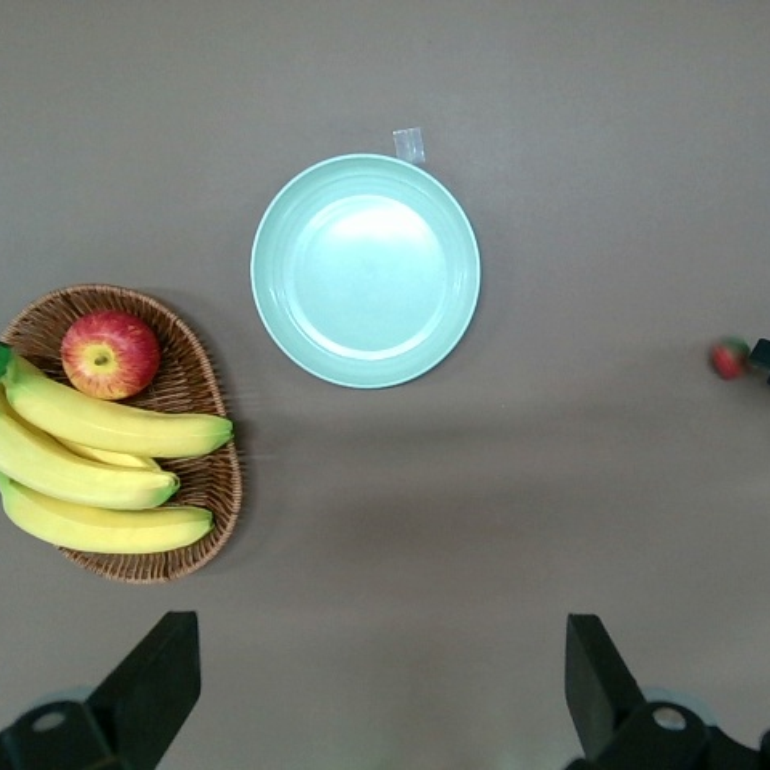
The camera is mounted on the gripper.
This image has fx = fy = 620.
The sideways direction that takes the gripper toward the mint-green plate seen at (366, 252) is left.
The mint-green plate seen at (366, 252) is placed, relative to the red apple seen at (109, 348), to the right in this shot.
